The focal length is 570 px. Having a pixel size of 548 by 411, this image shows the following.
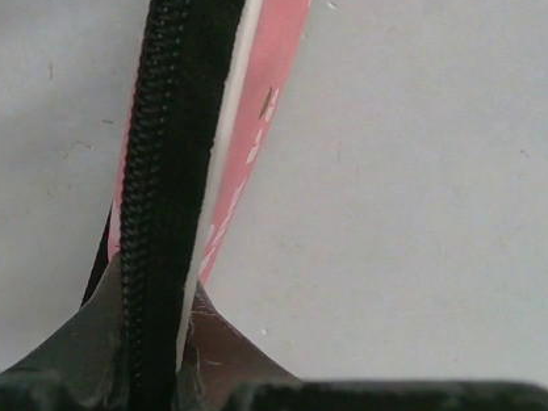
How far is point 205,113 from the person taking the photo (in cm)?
7.2

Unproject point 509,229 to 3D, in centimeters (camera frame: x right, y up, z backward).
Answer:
(7.0, -0.7, -18.8)

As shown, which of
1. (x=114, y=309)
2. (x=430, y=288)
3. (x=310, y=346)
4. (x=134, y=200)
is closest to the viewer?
(x=134, y=200)

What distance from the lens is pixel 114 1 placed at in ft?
0.72

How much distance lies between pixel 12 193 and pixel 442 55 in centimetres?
20.9

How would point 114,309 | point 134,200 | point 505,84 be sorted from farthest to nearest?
point 505,84 > point 114,309 > point 134,200

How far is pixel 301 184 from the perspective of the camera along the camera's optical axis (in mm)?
210

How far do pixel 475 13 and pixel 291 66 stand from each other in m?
0.06

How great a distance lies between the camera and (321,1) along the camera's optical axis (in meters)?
0.19

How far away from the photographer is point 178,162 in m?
0.07

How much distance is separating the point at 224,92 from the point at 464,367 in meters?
0.17

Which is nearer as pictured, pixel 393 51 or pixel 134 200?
pixel 134 200

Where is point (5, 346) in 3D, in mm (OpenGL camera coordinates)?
(-158, -83, -311)

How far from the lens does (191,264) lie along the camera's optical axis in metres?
0.08

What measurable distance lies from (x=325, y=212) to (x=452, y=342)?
0.199 feet

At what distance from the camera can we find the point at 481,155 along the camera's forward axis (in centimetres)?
18.5

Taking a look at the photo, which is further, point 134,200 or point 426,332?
point 426,332

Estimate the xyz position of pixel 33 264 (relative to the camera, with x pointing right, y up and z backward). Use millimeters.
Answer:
(-126, -31, -281)

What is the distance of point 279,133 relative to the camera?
8.18 inches

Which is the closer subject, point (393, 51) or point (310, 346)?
point (393, 51)

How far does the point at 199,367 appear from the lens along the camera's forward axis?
79 millimetres

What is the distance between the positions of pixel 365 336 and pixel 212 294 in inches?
2.52
